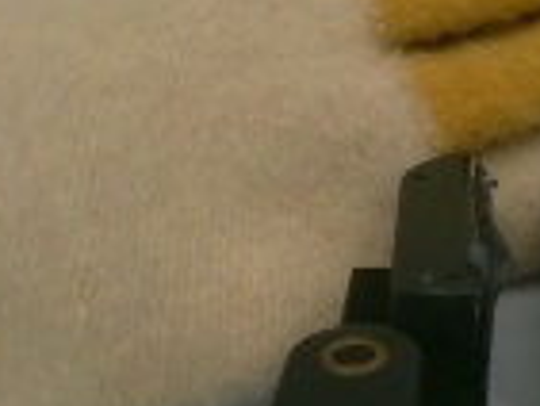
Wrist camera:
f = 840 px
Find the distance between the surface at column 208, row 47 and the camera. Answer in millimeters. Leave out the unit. 116
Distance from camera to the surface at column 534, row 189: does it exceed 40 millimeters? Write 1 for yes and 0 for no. 1
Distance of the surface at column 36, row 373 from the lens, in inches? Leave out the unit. 4.0
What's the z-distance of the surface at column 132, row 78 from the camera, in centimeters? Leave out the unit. 11.6
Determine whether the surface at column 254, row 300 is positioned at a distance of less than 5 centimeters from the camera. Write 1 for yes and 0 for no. 0
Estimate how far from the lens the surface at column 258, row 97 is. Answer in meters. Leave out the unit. 0.110
